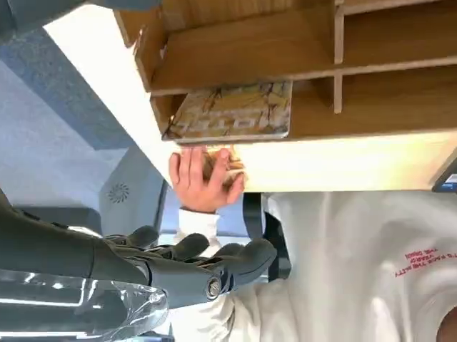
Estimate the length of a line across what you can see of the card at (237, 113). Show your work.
Real size ≈ 5.6 cm
Endpoints: (170, 120), (290, 109)
Size in the image = √((290 − 170)² + (120 − 109)²) = 121 px
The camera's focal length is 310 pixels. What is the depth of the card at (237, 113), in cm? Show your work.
Distance = focal length × real size ÷ size in the image = 310 × 5.6 ÷ 121 = 14.3 cm
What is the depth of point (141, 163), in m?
1.35
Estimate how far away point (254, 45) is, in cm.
17.3
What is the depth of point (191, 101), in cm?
16.4
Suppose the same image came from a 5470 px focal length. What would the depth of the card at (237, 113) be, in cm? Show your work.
Distance = focal length × real size ÷ size in the image = 5470 × 5.6 ÷ 121 = 253.2 cm
